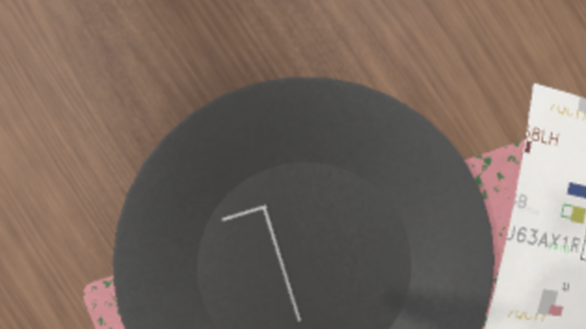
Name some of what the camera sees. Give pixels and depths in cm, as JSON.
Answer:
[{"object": "hex key", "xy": [276, 246], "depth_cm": 33.4}, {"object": "plate", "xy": [345, 251], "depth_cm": 33.7}]

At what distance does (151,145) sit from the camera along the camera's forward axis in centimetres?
33.7

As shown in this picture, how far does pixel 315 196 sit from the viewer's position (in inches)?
13.22

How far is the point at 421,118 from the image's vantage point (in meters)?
0.318

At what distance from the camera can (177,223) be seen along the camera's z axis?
329 mm

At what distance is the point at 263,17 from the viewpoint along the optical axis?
1.104 ft

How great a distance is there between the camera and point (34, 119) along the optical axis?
13.19 inches
